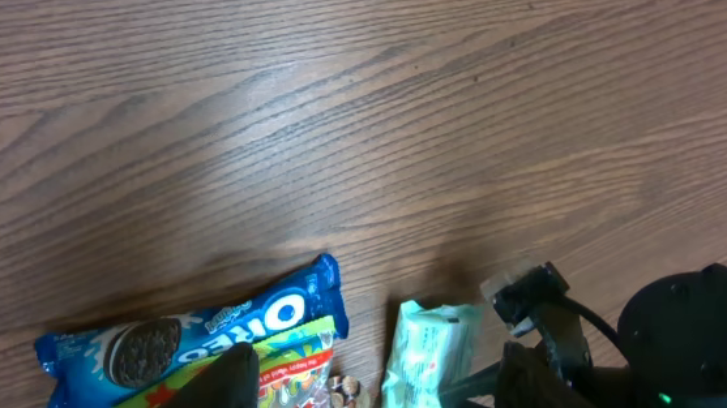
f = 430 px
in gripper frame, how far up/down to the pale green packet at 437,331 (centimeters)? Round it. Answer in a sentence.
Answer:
The gripper's vertical error to the pale green packet at 437,331, expressed in its own frame, is 15 centimeters down.
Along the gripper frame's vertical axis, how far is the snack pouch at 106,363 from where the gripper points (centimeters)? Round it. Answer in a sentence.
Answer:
For the arm to point straight at the snack pouch at 106,363, its up/down shift in the gripper's frame is 12 centimeters down.
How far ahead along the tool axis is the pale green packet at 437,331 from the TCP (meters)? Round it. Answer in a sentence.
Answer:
Projected onto the approach axis, the distance from the fingertips to the pale green packet at 437,331 comes to 0.18 meters.
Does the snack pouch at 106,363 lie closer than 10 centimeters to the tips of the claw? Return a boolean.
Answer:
False
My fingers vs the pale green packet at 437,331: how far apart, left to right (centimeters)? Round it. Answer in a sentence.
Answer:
Seen from the wrist camera, the pale green packet at 437,331 is offset from the fingertips by 5 centimeters right.
